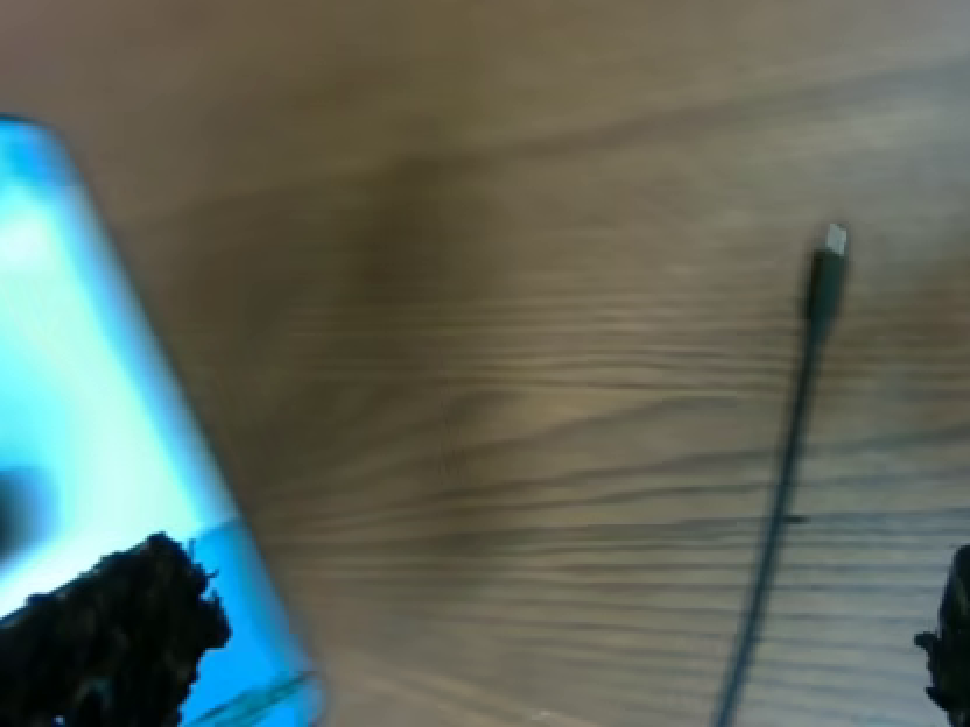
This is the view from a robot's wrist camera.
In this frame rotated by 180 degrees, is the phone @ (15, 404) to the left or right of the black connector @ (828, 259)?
right
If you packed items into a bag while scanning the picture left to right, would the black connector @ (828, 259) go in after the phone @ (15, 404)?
yes
